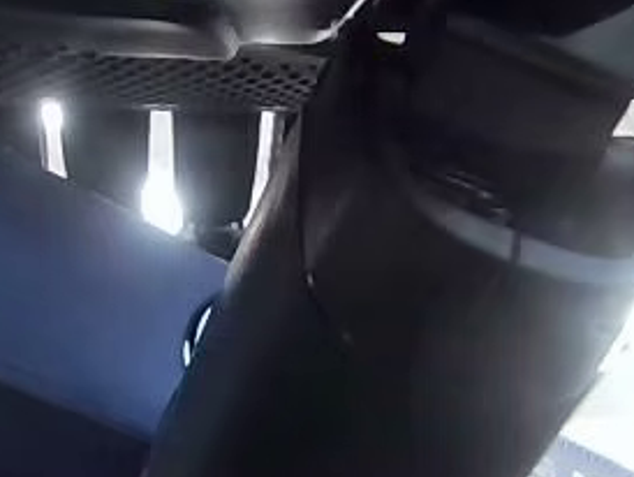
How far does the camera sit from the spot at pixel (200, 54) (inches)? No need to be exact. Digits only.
2
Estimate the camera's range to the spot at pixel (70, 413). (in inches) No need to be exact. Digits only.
3
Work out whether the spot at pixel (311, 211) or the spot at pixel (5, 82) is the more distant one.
spot at pixel (5, 82)
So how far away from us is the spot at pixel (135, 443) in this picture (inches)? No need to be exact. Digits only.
3
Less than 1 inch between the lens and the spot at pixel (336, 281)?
No.
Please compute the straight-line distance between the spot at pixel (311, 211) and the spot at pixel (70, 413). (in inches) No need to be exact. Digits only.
2
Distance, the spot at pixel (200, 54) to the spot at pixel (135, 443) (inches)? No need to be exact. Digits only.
2
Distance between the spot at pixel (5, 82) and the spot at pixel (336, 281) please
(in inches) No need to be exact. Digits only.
2
